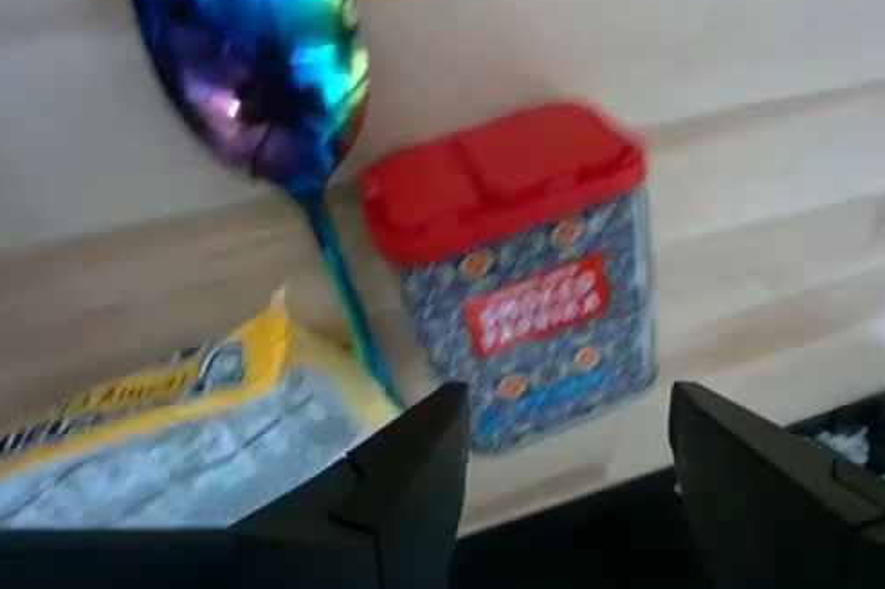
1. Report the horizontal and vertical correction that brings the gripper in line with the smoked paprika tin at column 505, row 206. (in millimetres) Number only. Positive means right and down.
(-13, -32)
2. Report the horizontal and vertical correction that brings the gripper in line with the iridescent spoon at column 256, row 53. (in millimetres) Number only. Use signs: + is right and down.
(-64, -63)
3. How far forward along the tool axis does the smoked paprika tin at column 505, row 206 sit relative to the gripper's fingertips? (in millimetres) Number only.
30
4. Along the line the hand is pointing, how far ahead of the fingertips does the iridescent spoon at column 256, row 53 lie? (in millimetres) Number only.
33
